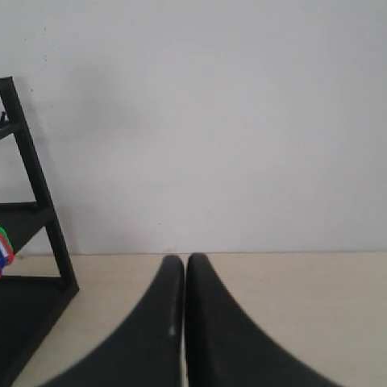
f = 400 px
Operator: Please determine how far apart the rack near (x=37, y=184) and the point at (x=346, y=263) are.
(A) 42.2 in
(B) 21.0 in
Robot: (B) 21.0 in
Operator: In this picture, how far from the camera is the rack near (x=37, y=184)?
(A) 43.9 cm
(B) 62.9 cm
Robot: (B) 62.9 cm
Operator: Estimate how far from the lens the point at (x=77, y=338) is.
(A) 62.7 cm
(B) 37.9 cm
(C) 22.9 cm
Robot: (A) 62.7 cm
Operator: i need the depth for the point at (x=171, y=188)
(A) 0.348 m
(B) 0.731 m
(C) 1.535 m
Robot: (B) 0.731 m
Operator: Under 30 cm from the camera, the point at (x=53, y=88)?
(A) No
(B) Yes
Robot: (A) No
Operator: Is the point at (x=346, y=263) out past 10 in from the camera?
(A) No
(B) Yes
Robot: (B) Yes
